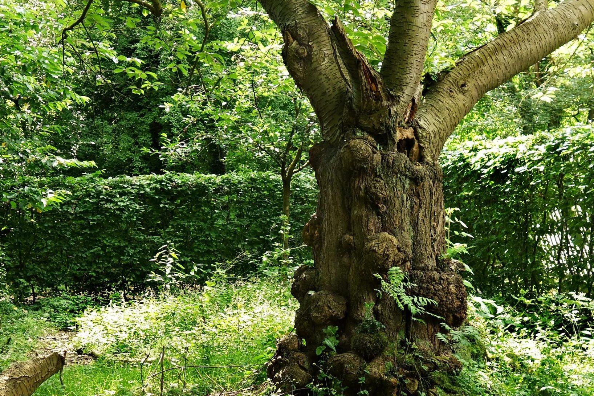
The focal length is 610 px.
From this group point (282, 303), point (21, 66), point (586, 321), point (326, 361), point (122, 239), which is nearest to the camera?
point (326, 361)

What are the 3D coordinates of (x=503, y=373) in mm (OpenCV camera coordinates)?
(1766, 1496, 5081)

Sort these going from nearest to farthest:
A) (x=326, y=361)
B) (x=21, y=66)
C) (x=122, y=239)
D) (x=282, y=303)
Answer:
(x=326, y=361)
(x=282, y=303)
(x=21, y=66)
(x=122, y=239)

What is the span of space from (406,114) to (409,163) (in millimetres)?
473

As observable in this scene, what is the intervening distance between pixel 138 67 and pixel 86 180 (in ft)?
14.9

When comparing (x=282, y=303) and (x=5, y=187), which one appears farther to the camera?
(x=5, y=187)

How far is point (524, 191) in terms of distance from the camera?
774cm

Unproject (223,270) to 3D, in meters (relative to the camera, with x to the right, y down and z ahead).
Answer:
(-1.25, 1.25, 10.48)

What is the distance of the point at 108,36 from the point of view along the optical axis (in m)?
9.05

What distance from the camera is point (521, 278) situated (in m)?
7.76

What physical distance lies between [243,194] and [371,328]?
8.16 meters

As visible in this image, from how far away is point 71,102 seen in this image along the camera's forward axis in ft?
45.1

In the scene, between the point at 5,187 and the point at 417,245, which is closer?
the point at 417,245

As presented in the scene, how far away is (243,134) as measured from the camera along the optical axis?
11.5 m

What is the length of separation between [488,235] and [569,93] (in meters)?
8.39

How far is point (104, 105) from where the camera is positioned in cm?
2134

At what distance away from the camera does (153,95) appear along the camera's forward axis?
817 inches

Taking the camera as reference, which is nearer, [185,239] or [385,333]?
[385,333]

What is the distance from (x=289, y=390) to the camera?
15.4ft

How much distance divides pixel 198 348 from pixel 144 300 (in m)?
3.56

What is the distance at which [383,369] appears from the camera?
452cm

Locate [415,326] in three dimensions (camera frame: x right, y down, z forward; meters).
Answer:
(0.96, 1.03, 4.84)

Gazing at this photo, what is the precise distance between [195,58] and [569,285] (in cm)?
529
